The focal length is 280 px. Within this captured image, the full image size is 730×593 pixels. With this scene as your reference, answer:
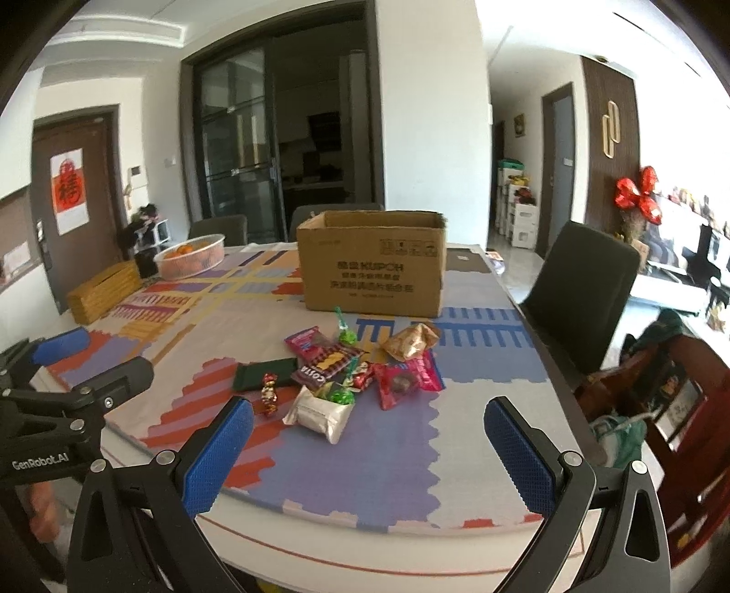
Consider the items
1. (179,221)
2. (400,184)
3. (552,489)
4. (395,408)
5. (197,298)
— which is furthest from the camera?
(179,221)

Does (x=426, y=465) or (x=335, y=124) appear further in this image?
(x=335, y=124)

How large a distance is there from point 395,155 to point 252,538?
1630mm

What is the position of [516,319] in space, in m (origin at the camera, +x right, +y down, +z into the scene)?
(0.254, 0.008, 0.439)

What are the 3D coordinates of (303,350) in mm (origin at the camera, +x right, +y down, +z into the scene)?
(-89, 49, 370)

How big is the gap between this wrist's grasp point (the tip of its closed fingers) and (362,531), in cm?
14.3

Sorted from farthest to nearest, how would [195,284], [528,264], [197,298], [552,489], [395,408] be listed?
1. [528,264]
2. [195,284]
3. [197,298]
4. [395,408]
5. [552,489]

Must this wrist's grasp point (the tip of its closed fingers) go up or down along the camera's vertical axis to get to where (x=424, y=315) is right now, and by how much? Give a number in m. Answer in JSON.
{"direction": "up", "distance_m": 0.034}

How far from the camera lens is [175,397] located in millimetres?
304

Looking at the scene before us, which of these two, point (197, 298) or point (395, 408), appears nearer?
point (395, 408)

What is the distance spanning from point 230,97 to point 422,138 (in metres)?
1.431

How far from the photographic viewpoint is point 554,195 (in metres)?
2.765

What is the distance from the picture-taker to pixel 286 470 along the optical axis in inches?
8.87

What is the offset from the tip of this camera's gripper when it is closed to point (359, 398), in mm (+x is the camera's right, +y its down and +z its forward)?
(-12, 59, 182)

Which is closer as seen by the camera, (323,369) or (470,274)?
(323,369)

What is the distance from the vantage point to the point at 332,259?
0.432 m

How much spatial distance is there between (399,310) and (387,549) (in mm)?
355

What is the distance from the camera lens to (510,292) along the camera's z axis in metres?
2.186

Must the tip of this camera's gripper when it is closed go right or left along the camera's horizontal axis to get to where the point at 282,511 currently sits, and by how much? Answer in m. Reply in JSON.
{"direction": "left", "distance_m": 0.074}

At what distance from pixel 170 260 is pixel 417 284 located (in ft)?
2.302

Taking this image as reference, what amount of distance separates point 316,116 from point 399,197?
2.639 meters

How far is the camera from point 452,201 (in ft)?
4.763

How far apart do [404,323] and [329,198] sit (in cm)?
339.1

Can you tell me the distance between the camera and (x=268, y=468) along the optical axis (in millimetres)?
226

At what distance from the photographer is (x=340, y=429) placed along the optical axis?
26.5 cm

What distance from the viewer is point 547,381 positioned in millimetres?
304

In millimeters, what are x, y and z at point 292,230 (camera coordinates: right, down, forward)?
(-298, -326, 1038)
